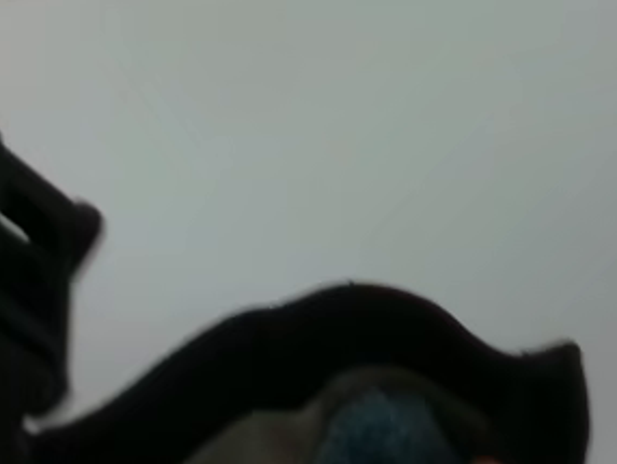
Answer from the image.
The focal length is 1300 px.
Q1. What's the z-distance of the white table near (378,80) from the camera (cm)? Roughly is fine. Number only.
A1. 69

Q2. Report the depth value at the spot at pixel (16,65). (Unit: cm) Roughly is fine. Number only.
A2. 73

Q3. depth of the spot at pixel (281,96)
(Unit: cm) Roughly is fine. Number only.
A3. 69

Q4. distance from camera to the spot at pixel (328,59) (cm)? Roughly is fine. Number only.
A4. 71

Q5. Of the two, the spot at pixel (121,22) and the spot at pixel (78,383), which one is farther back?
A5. spot at pixel (121,22)

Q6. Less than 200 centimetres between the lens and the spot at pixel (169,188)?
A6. Yes

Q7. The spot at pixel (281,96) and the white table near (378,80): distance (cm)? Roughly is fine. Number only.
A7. 5

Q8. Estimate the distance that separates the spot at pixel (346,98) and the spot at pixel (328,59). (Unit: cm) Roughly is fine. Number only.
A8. 4

